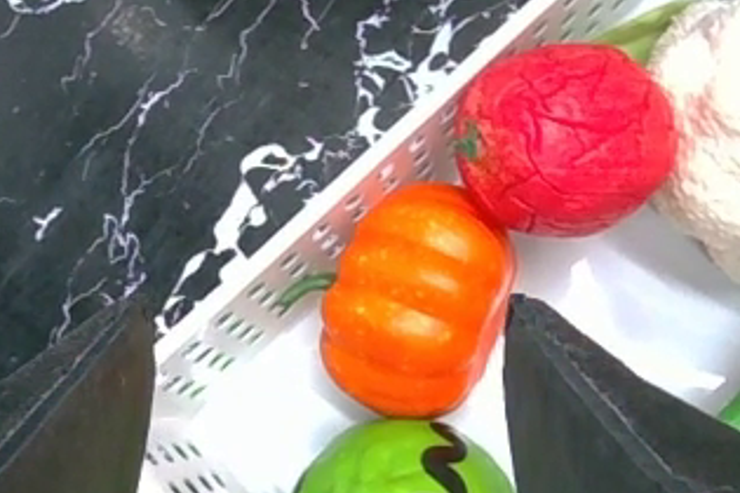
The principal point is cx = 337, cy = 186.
Taking the camera as the origin, where is the food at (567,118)? Express it as x, y, z in meters along x right, y down, z forward.
Answer:
(0.070, -0.021, 0.312)
